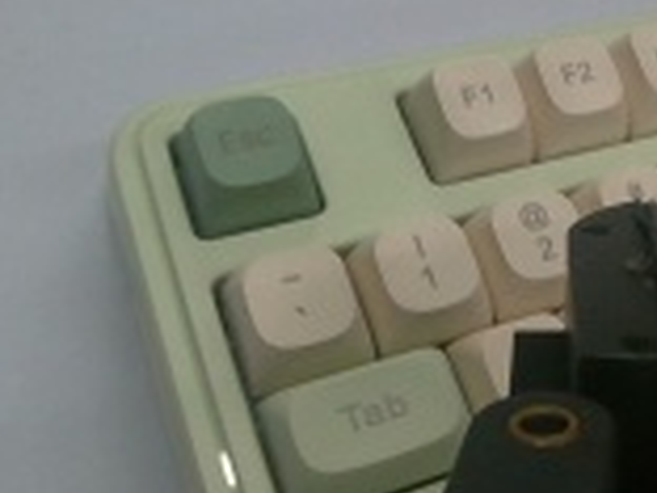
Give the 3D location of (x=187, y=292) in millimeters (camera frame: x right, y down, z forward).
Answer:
(-19, 7, 140)

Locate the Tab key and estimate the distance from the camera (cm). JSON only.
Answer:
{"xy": [360, 419], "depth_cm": 12.4}

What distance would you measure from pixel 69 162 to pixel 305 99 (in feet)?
0.181

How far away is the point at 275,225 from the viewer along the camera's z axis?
14.6cm

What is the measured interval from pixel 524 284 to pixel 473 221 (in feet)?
0.046

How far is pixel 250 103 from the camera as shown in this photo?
0.145 metres

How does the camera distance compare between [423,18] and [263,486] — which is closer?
[263,486]

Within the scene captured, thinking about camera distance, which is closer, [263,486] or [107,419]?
[263,486]

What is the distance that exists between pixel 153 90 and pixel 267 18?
0.032 meters

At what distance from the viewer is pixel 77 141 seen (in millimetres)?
194

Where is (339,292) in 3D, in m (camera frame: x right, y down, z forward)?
(0.002, 0.007, 0.132)

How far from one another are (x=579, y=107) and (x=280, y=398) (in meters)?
0.069

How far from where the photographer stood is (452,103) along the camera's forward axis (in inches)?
5.83

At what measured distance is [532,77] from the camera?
0.153 m

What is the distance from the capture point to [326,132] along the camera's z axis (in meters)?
0.156

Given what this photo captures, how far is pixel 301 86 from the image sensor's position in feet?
0.527

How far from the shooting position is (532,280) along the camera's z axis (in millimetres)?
135

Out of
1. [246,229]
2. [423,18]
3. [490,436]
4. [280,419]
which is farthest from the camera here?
[423,18]
